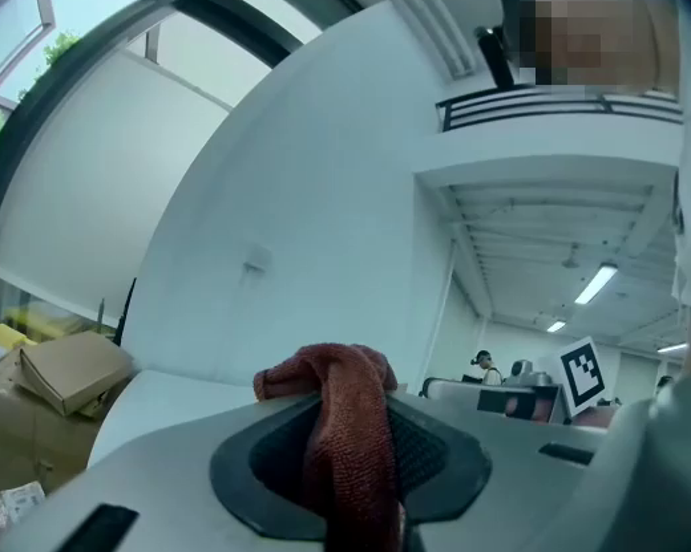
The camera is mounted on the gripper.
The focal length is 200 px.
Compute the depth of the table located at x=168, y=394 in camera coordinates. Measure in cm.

40.5

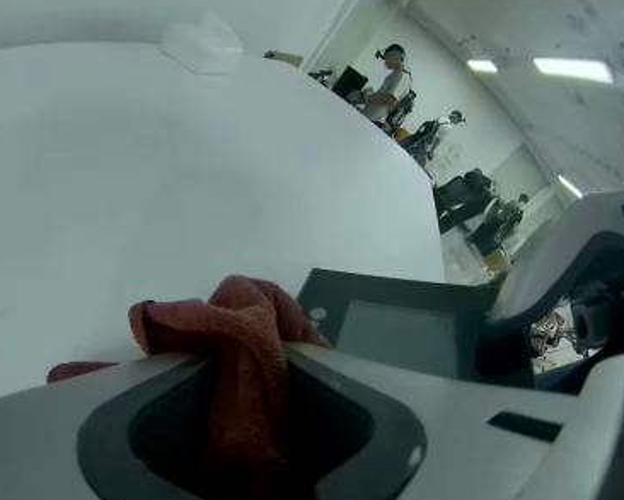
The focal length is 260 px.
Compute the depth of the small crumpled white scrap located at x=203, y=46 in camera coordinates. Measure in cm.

27.6

